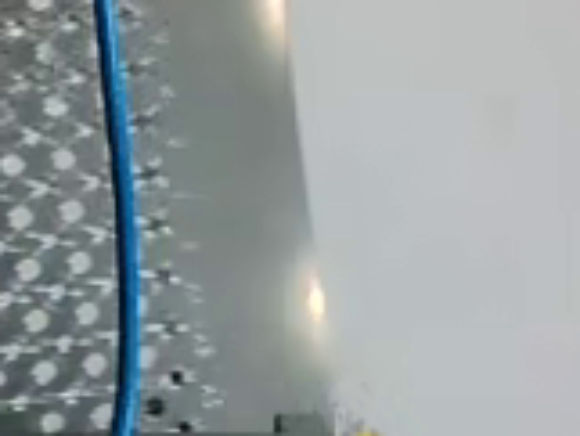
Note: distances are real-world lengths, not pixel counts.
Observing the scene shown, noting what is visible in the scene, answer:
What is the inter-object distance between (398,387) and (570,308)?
0.082m

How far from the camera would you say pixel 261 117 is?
427mm

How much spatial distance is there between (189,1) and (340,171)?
0.298 ft

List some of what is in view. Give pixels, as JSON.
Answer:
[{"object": "cable", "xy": [120, 189]}]

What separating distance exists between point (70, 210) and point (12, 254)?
0.027 meters

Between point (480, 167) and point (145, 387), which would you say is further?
point (480, 167)

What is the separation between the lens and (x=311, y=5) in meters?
0.449

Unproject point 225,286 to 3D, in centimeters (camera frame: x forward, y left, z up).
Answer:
(42.0, 2.5, -2.6)

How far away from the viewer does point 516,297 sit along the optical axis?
1.543 ft

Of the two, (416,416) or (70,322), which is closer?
(70,322)

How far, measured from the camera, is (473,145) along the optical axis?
1.532ft

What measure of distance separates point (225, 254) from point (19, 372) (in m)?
0.091

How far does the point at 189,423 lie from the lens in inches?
16.29

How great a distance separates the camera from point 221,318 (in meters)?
0.419

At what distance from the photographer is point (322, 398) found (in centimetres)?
42.7

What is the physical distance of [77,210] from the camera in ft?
1.337

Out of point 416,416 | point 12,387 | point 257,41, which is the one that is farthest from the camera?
point 416,416

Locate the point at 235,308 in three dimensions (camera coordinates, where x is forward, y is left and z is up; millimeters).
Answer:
(421, 21, -35)
